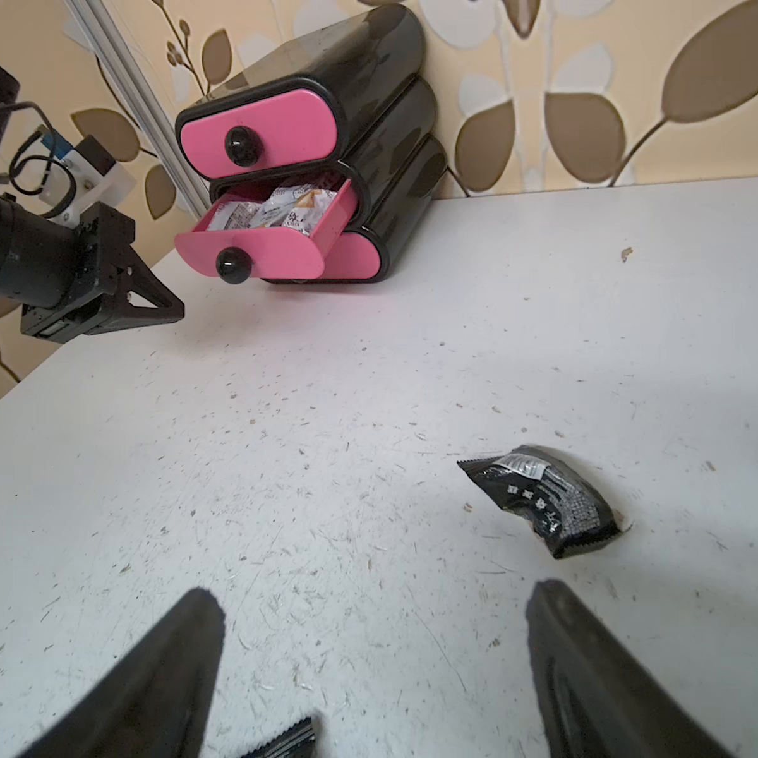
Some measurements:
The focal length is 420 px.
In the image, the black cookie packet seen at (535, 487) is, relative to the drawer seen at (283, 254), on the right.
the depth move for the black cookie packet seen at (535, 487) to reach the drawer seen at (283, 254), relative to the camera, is farther
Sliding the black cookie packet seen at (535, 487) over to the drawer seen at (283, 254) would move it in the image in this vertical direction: up.
